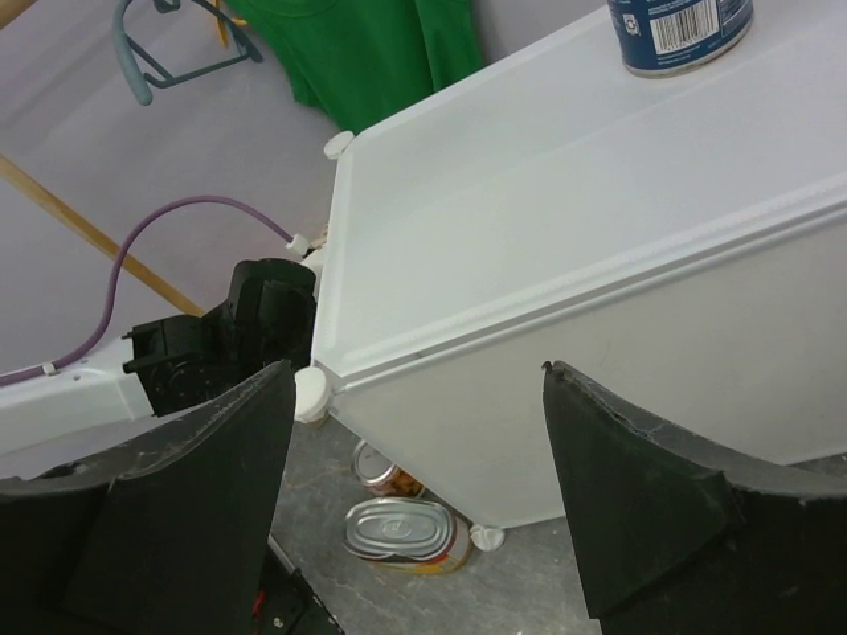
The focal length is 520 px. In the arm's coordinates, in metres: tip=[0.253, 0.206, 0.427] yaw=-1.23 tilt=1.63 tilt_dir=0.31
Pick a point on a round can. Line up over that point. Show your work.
Round can: at (384, 479)
Spot straight below the gripper: (535, 507)
Offset right in the image ≈ -0.226 m
Offset up in the image ≈ 0.163 m
Image right, in the arm's axes = (cos(yaw), sin(yaw)) = (cos(-1.23), sin(-1.23)) = (0.334, -0.942)
Image up, in the arm's axes = (-sin(yaw), cos(yaw)) = (0.942, 0.334)
Move = offset right × image right + offset up × image up = -0.226 × (0.334, -0.942) + 0.163 × (0.942, 0.334) = (0.078, 0.267) m
Target = tip + move = (0.253, 0.206) + (0.078, 0.267) = (0.331, 0.473) m
Distance to move = √(0.078² + 0.267²) = 0.278 m
Lined up before the move (within 0.02 m)? 0.278 ≥ 0.02, so no
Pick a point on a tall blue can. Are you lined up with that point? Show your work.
Tall blue can: at (668, 36)
Spot straight below the gripper: (535, 507)
Offset right in the image ≈ 0.143 m
Offset up in the image ≈ 0.270 m
Image right, in the arm's axes = (cos(yaw), sin(yaw)) = (cos(-1.23), sin(-1.23)) = (0.334, -0.942)
Image up, in the arm's axes = (-sin(yaw), cos(yaw)) = (0.942, 0.334)
Move = offset right × image right + offset up × image up = 0.143 × (0.334, -0.942) + 0.270 × (0.942, 0.334) = (0.302, -0.045) m
Target = tip + move = (0.253, 0.206) + (0.302, -0.045) = (0.555, 0.161) m
Distance to move = √(0.302² + (-0.045)²) = 0.305 m
Lined up (within 0.02 m)? 0.305 ≥ 0.02, so no
